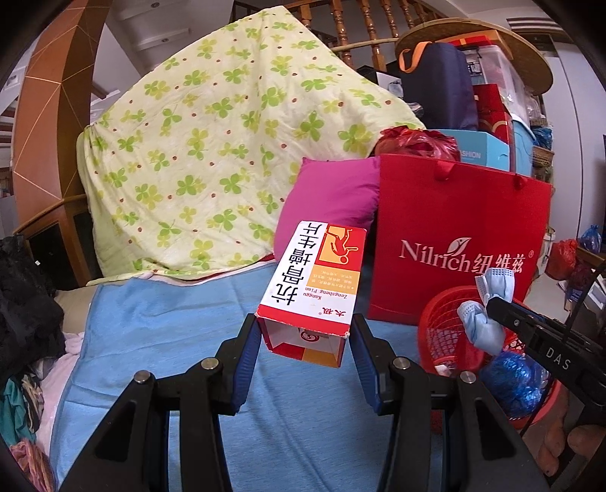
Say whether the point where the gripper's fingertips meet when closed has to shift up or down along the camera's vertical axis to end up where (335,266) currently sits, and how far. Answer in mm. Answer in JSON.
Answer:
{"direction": "up", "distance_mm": 31}

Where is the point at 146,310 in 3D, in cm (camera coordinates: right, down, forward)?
(-45.4, 14.7, 55.4)

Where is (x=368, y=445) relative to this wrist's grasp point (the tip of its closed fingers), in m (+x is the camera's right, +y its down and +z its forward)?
(0.087, 0.209, 0.093)

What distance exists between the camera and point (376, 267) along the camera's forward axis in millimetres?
410

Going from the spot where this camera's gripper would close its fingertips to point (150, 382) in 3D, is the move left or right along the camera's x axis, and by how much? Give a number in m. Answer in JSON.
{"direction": "left", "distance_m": 0.053}

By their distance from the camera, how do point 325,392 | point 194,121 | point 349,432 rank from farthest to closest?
point 194,121, point 325,392, point 349,432

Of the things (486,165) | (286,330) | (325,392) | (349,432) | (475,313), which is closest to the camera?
(286,330)

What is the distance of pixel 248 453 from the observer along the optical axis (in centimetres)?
22.5

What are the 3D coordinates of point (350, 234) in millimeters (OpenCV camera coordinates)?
(29, -16, 141)

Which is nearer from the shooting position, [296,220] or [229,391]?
[229,391]

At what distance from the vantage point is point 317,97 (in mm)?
631

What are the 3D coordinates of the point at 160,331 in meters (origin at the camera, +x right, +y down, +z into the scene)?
(-0.365, 0.183, 0.495)

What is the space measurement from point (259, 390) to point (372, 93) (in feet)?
2.848

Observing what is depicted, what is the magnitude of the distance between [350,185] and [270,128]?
46.0 centimetres

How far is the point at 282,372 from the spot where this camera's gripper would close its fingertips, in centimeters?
28.2

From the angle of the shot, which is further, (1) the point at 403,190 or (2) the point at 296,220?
(2) the point at 296,220

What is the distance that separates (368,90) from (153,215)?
0.957 meters

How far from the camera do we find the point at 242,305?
572 millimetres

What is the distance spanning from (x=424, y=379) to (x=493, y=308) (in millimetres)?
141

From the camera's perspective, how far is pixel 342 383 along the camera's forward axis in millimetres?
332

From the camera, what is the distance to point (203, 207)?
91.9 centimetres

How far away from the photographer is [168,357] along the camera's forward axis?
1.331 ft

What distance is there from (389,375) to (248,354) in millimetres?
57

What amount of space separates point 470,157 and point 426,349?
57.3 cm

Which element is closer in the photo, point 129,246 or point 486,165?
point 486,165

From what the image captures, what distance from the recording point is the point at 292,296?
115mm

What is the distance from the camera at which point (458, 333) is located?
315 millimetres
